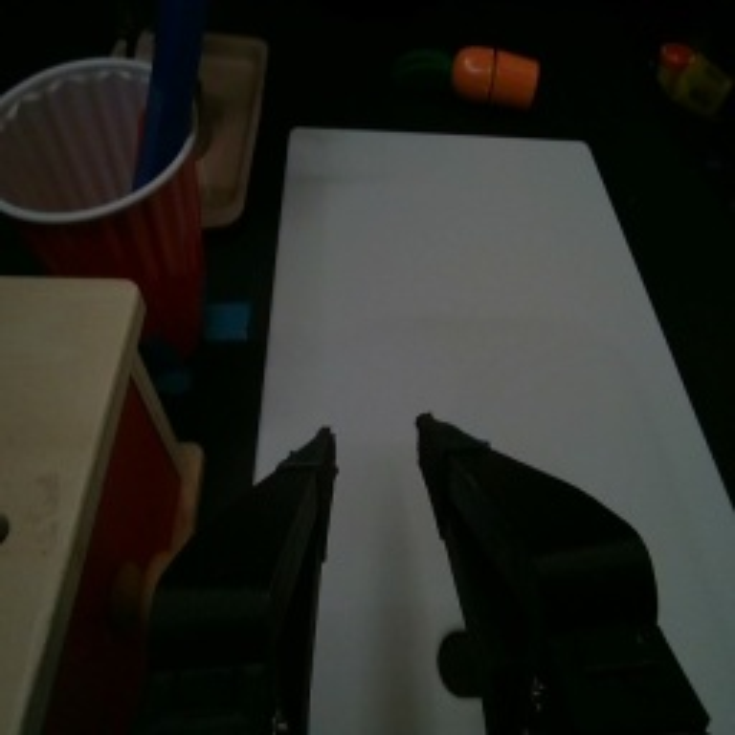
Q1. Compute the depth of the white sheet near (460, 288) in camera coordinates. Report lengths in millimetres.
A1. 315 millimetres

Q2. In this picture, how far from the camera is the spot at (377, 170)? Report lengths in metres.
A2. 0.364 metres

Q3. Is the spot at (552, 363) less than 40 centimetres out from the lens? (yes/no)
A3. yes

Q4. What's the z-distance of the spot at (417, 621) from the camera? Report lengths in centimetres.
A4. 22.0 centimetres

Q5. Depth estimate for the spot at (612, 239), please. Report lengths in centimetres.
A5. 34.5 centimetres

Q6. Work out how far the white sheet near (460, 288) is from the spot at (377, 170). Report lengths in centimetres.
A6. 10.9 centimetres

